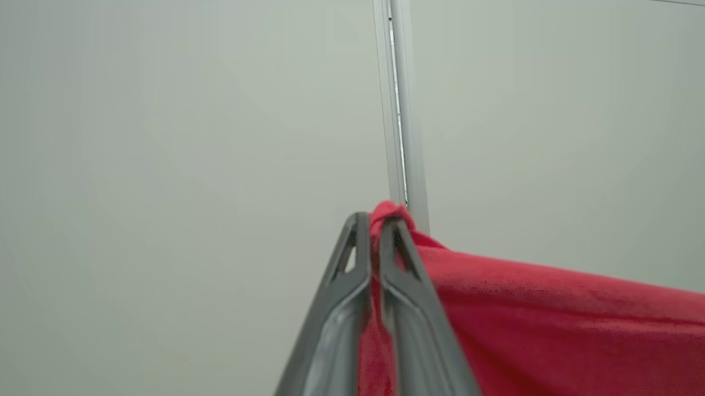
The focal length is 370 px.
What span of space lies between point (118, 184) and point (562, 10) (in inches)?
38.43

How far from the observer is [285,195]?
0.685 metres

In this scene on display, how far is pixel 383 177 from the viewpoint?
0.719 meters

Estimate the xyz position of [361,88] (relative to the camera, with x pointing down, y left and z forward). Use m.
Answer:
(-0.215, -0.019, 0.730)

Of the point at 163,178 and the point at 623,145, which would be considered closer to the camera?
the point at 163,178

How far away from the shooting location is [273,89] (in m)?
0.701

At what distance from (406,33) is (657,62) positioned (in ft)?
2.102

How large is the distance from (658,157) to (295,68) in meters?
0.856

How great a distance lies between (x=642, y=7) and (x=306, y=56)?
2.732ft

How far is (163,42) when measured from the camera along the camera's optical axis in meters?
0.678

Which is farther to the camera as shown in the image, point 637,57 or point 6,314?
point 637,57

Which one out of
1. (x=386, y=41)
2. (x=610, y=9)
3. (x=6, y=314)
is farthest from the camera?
(x=610, y=9)

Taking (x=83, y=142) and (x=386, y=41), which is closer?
(x=83, y=142)

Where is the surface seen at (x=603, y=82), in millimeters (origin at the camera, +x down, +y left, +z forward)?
(-269, -582, 806)

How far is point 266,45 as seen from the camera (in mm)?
708

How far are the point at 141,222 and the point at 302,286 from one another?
289 mm

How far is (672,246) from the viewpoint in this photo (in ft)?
2.637

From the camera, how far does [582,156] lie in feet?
2.572

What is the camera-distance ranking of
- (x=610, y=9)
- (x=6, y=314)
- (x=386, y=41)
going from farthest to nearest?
(x=610, y=9) → (x=386, y=41) → (x=6, y=314)

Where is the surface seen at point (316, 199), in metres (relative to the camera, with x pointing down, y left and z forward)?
(0.004, 0.065, 0.693)

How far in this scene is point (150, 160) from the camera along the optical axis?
0.653 meters

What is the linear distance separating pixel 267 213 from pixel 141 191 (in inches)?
8.24

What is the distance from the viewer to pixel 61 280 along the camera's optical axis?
1.991ft
